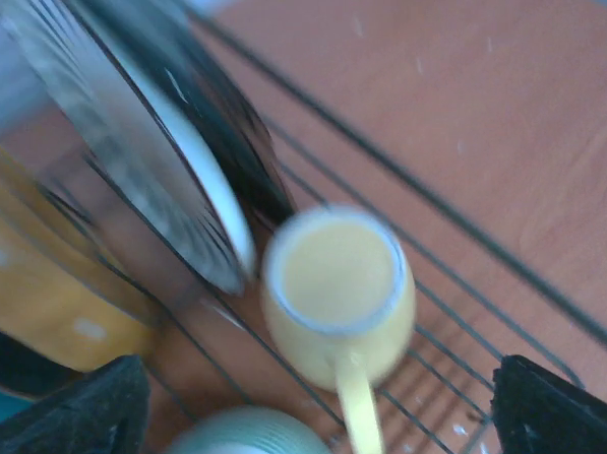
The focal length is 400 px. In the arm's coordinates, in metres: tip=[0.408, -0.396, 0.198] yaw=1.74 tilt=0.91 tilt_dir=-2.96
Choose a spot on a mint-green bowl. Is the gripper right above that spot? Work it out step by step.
Mint-green bowl: at (247, 452)
Spot straight below the gripper: (323, 418)
Gap right in the picture: about -0.037 m
Gap up in the picture: about -0.018 m
Picture right, in the arm's axes = (cos(yaw), sin(yaw)) = (cos(1.74), sin(1.74)) = (-0.168, 0.986)
Picture up, in the arm's axes = (-sin(yaw), cos(yaw)) = (-0.986, -0.168)
Move = gap right * picture right + gap up * picture up = -0.037 * (-0.168, 0.986) + (-0.018) * (-0.986, -0.168) = (0.024, -0.033) m
New position = tip + move = (0.408, -0.396) + (0.024, -0.033) = (0.432, -0.429) m
Distance to move = sqrt(0.024^2 + (-0.033)^2) = 0.041 m
Lined up (within 0.02 m)? 0.041 >= 0.02, so no
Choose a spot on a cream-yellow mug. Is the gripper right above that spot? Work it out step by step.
Cream-yellow mug: at (337, 289)
Spot straight below the gripper: (323, 418)
Gap right in the picture: about 0.006 m
Gap up in the picture: about 0.042 m
Picture right, in the arm's axes = (cos(yaw), sin(yaw)) = (cos(1.74), sin(1.74)) = (-0.168, 0.986)
Picture up, in the arm's axes = (-sin(yaw), cos(yaw)) = (-0.986, -0.168)
Move = gap right * picture right + gap up * picture up = 0.006 * (-0.168, 0.986) + 0.042 * (-0.986, -0.168) = (-0.042, -0.001) m
New position = tip + move = (0.408, -0.396) + (-0.042, -0.001) = (0.366, -0.397) m
Distance to move = sqrt((-0.042)^2 + (-0.001)^2) = 0.042 m
Lined up (within 0.02 m)? 0.042 >= 0.02, so no
